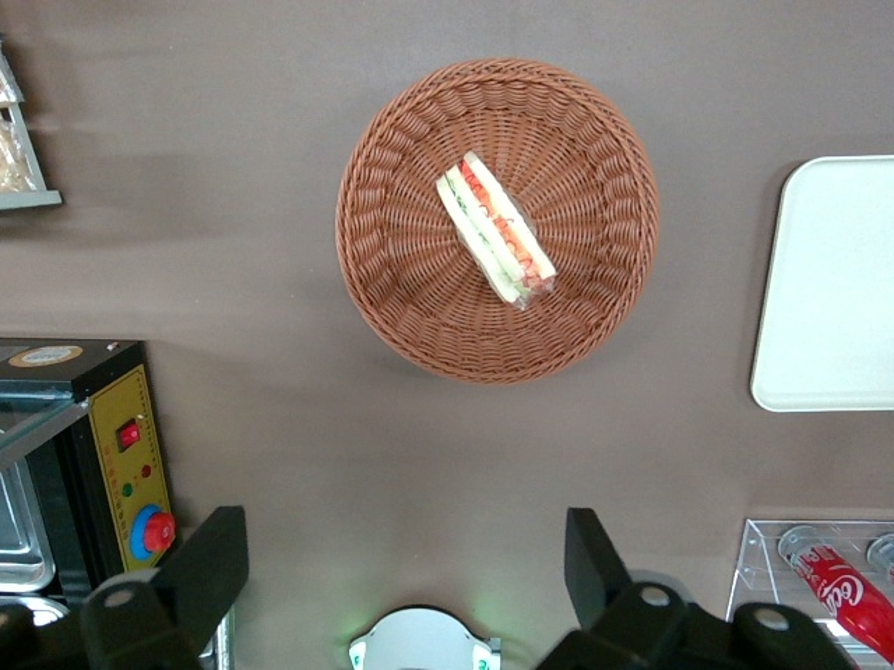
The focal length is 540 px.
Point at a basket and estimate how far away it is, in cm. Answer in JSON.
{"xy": [405, 300], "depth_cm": 55.7}
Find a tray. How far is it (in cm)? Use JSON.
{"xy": [838, 279], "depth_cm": 55.0}
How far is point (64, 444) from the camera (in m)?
0.494
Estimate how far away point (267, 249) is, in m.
0.558
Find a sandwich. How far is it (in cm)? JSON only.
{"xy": [496, 229], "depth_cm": 45.3}
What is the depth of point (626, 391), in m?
0.598
